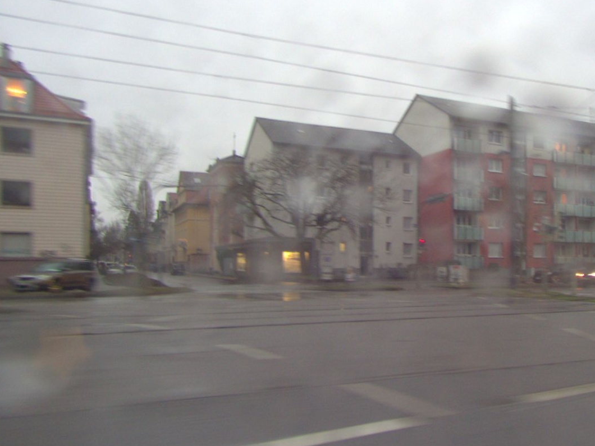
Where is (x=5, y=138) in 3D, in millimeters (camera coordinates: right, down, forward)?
(-18810, -5244, 39818)

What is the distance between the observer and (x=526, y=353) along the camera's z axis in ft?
25.4

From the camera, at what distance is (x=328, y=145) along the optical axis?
51.9 meters

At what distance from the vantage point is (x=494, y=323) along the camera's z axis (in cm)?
1073

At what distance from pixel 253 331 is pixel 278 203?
4024 cm

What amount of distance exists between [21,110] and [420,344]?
3408 centimetres

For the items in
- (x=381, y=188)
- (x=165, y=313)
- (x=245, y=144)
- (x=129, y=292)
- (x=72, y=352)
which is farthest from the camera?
(x=245, y=144)

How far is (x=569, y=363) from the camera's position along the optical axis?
7.05 metres

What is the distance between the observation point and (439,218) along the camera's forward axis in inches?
1972

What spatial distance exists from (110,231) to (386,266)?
30.2 meters

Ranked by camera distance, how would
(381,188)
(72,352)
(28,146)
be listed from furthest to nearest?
(381,188) → (28,146) → (72,352)

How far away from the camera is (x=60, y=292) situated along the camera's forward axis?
25.0 metres

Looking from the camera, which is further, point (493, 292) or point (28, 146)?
point (28, 146)

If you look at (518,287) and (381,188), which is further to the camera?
(381,188)

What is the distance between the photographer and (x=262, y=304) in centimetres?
1539

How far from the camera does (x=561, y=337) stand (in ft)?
29.6

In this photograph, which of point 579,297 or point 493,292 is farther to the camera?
point 493,292

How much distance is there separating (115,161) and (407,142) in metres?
35.3

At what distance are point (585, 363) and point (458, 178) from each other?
45841mm

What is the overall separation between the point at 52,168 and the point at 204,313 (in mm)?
27617

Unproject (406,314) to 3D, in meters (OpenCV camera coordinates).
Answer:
(2.49, 2.01, 12.32)

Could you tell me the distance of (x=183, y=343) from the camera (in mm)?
8722

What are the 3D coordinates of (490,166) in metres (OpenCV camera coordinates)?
(18.64, -5.33, 51.61)
